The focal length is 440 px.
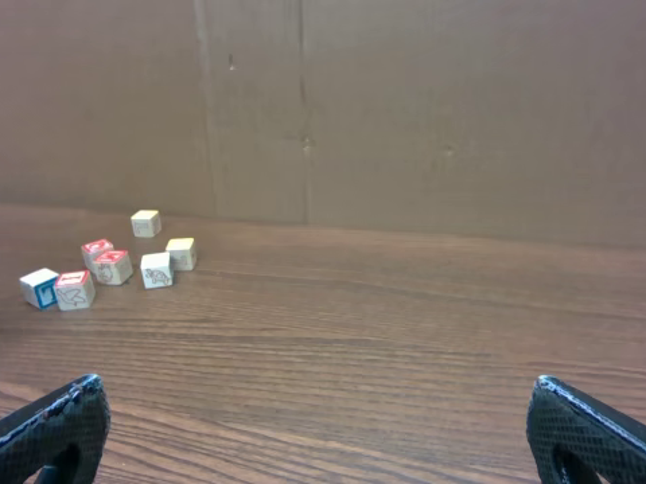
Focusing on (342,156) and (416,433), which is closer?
(416,433)

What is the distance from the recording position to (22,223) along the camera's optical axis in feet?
2.233

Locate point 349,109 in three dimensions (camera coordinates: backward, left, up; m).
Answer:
(-0.572, -0.034, 0.174)

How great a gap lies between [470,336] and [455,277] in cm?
11.2

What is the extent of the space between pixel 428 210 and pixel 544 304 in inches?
7.98

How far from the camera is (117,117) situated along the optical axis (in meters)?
0.661

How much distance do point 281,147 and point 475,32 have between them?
0.281 meters

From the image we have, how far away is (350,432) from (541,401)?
0.246 meters

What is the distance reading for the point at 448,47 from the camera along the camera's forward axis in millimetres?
515

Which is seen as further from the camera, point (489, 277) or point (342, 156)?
point (342, 156)

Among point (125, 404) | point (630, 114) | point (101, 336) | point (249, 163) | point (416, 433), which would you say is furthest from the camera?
point (249, 163)

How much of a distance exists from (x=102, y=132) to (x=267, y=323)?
1.508 ft

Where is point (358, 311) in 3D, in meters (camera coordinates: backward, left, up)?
(-0.448, -0.036, -0.071)

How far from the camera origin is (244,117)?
0.609 meters

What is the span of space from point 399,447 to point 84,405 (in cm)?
26.1

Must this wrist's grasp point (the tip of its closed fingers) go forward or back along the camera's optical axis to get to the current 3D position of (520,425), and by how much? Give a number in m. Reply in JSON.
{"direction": "forward", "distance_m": 0.221}

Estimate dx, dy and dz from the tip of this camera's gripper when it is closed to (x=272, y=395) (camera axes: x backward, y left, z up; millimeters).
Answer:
(-251, 38, -88)

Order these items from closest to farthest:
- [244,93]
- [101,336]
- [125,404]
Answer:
[125,404]
[101,336]
[244,93]

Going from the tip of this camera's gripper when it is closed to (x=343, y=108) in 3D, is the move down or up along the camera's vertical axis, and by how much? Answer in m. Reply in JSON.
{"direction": "up", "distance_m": 0.210}

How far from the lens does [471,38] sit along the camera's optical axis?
1.658 ft

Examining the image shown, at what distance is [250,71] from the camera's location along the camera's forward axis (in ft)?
1.902

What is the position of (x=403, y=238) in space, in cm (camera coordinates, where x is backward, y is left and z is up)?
(-60.2, -11.0, 0.5)

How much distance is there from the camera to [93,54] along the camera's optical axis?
0.626m

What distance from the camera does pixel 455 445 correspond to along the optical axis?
301mm

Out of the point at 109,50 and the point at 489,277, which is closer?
the point at 489,277

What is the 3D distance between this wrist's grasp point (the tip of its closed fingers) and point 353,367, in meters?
0.289

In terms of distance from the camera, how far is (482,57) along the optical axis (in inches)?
20.11
